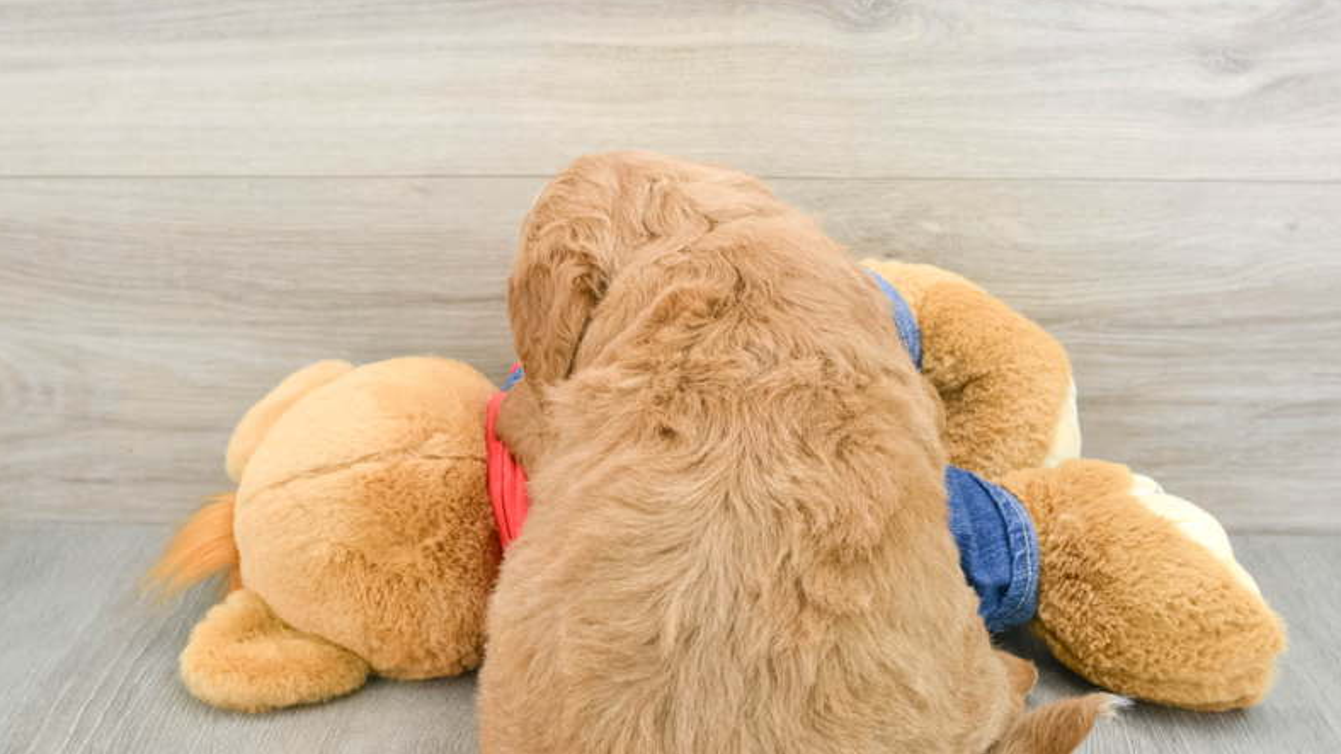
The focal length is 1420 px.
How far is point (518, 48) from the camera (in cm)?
64.3
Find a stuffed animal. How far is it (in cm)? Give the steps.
Pixel: (441, 516)
Opposite edges: (177, 533), (1215, 525)
Size in the image = sqrt((1215 - 177)^2 + (533 - 525)^2) = 1038 px
Real size: about 43.8 cm
Distance from the camera = focal length * real size / size in the image = 1420 * 43.8 / 1038 = 59.9 cm
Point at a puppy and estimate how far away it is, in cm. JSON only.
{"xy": [737, 576], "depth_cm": 44.8}
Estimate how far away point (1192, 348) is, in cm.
69.3
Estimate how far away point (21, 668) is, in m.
0.638
